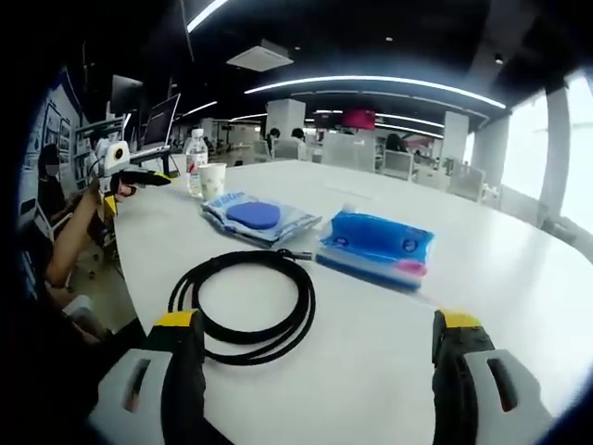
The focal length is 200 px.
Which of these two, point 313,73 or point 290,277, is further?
point 313,73

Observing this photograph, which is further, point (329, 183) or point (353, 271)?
point (329, 183)

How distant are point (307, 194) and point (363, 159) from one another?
125.4 centimetres

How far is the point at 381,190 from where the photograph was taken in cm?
68.0

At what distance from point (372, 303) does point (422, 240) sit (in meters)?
0.098

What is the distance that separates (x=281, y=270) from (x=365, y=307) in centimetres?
10.4

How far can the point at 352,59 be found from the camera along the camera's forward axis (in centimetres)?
267.3

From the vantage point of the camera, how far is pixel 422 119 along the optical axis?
13.713ft

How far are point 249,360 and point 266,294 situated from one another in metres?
0.083

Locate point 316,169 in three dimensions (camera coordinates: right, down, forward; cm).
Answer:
(0.5, -29.7, 100.9)

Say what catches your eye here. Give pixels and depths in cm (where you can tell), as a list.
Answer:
- blue pouch (375, 248): 22.9 cm
- cable (243, 307)
- cup (212, 181): 39.9 cm

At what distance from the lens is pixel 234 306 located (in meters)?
0.163

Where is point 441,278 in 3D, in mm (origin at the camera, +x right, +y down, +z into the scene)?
(172, 72, 222)

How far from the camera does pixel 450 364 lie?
0.167ft

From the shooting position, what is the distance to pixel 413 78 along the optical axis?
2726 mm

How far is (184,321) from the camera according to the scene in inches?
2.96

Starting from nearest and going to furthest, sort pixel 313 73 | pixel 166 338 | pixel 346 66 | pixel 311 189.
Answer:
pixel 166 338 → pixel 311 189 → pixel 346 66 → pixel 313 73

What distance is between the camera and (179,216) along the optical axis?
1.093ft
